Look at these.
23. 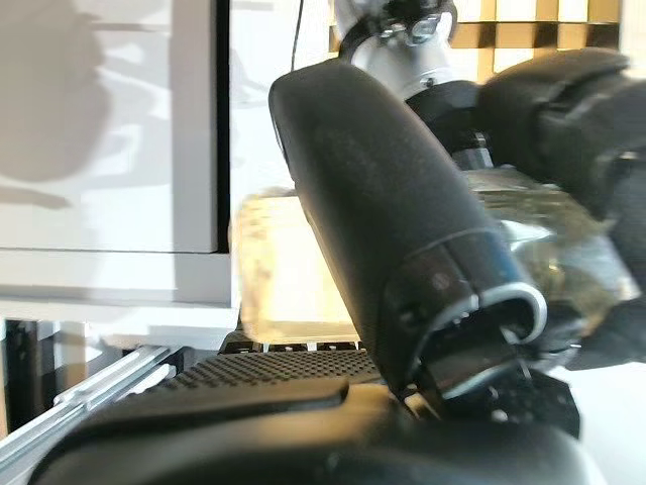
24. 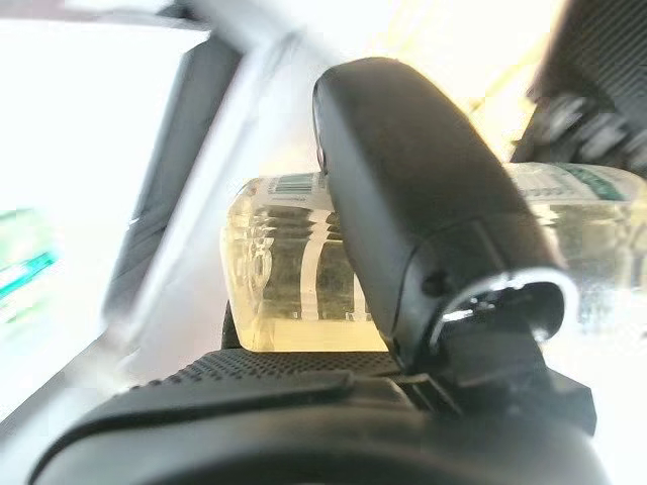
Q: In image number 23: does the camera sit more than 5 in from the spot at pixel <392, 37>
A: yes
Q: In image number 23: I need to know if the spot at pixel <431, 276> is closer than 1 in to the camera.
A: no
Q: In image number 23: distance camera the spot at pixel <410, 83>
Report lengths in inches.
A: 7.3 in
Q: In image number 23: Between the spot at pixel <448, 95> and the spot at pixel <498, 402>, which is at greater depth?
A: the spot at pixel <448, 95>
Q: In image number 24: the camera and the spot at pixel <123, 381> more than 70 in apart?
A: no
